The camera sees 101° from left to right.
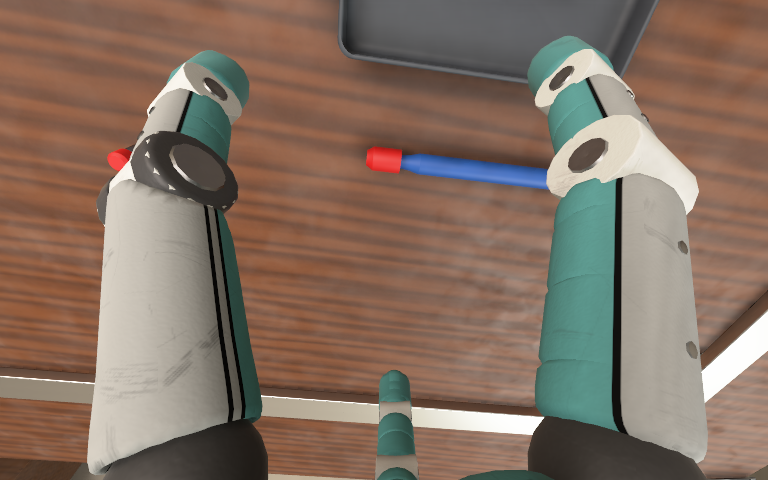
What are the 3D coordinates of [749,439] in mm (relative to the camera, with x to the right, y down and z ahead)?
(574, 313, 500)

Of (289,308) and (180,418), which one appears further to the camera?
(289,308)

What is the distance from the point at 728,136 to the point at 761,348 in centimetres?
28.3

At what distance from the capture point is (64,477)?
1.52 metres

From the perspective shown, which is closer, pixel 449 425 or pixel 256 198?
pixel 256 198

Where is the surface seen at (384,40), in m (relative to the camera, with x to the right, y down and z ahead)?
(0.000, -0.129, 0.206)

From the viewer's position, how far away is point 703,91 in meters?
0.23

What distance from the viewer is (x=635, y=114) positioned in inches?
2.41

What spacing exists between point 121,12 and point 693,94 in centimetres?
39.6

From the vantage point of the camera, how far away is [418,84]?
0.747 feet

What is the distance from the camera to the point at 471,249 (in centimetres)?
30.5

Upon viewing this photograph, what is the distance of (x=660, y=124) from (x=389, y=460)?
0.30 m

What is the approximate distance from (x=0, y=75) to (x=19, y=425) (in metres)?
0.56

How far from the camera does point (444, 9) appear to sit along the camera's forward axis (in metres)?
0.20

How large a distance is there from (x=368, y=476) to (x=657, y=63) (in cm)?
69.5

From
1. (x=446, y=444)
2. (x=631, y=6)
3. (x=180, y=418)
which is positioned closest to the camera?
(x=180, y=418)

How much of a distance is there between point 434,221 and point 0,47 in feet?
1.10

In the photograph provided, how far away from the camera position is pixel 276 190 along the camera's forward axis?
0.27 meters

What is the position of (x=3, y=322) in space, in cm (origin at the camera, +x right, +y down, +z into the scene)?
(-43.5, 9.4, 36.4)

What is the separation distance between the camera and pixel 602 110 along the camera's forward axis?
6.3 cm

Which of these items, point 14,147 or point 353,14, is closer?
point 353,14

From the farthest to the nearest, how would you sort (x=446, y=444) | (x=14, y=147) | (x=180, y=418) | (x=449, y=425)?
(x=446, y=444)
(x=449, y=425)
(x=14, y=147)
(x=180, y=418)

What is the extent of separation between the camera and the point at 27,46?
0.22 meters
